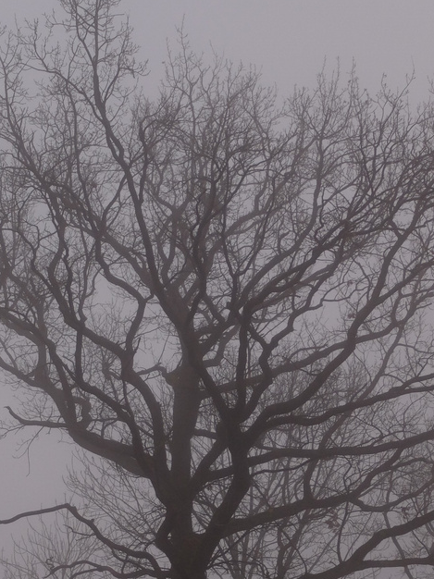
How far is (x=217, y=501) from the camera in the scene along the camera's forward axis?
393 inches

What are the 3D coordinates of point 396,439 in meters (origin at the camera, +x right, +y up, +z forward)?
(2.13, -1.78, 8.89)

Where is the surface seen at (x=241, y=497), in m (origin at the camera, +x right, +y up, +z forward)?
(0.26, -2.24, 8.00)

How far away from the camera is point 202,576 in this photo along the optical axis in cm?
822

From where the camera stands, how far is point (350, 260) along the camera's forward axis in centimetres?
926

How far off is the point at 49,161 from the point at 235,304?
3374 mm

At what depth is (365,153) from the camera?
26.9ft

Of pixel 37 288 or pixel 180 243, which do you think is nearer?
pixel 180 243

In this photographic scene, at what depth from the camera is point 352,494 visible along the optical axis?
808cm

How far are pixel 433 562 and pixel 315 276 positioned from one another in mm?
3605

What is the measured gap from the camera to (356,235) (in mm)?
7854

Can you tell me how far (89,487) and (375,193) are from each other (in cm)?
772

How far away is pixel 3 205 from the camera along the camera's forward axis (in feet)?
32.5

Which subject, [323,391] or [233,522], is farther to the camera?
[323,391]

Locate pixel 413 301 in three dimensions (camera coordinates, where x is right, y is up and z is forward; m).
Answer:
(2.42, -0.16, 9.35)

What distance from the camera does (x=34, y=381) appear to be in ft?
33.7

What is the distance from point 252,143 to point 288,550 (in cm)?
556

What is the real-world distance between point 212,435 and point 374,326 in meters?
2.63

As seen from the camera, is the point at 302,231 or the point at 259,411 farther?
the point at 259,411

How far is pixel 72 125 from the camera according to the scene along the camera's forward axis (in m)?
9.84

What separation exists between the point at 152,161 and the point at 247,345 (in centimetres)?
298
